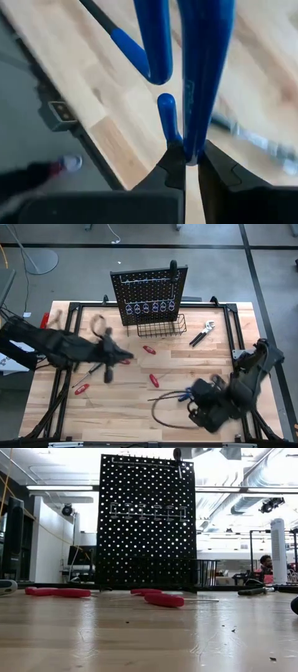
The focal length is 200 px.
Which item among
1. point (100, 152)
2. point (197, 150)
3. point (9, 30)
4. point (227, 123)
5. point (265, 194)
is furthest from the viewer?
point (9, 30)

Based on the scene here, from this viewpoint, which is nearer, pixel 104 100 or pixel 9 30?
pixel 104 100

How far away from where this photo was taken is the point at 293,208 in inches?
1.28

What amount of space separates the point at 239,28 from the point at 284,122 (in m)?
0.180

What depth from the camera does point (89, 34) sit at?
0.403 meters

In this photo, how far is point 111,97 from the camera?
38.6cm

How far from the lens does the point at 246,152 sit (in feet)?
1.079

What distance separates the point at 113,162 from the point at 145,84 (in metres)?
0.154

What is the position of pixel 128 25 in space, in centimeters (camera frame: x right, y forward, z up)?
(-3.8, 38.7, 16.2)

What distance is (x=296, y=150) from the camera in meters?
0.312

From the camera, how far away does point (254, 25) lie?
33.6 cm

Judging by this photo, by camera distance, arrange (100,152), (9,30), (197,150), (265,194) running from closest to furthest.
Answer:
(265,194) < (197,150) < (100,152) < (9,30)

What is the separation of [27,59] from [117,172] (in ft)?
0.945

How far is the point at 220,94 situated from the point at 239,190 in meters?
0.312

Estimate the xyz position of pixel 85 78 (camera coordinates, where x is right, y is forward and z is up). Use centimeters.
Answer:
(-12.0, 40.0, 6.2)

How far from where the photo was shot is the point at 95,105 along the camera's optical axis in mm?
392

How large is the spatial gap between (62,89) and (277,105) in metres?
0.394

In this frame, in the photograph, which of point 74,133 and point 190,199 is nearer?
point 190,199

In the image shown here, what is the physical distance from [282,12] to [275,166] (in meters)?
0.265

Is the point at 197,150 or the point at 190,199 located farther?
the point at 190,199

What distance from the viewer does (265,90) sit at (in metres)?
0.328

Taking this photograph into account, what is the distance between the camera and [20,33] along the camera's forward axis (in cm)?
43.7

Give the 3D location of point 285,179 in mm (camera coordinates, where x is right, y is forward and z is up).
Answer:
(227, 313, -113)
